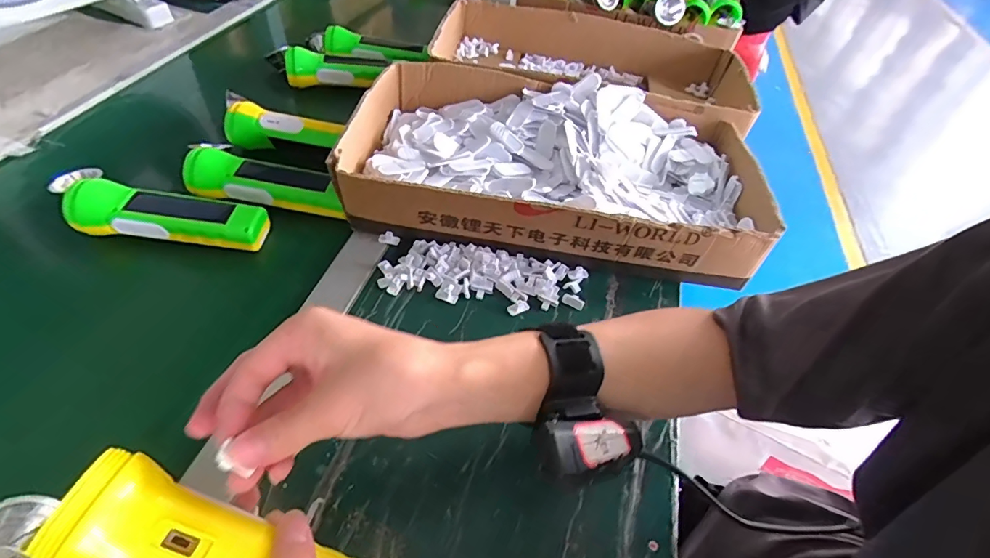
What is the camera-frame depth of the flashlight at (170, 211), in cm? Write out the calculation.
Edge pixels: (48, 189), (264, 241)
True size across the view ≈ 21.3 cm
Size in pixels = √((264 - 48)² + (241 - 189)²) = 222 px
Focal length ≈ 470 px
Depth = focal length × true size / size in pixels = 470 × 21.3 / 222 = 45.1 cm
